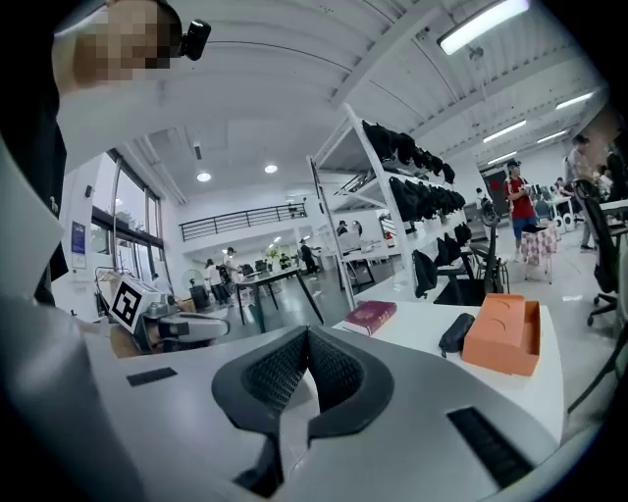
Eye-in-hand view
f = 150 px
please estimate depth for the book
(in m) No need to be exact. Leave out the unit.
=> 0.58
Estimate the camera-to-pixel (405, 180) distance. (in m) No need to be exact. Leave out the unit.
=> 0.79
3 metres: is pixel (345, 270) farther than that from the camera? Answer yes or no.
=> No.
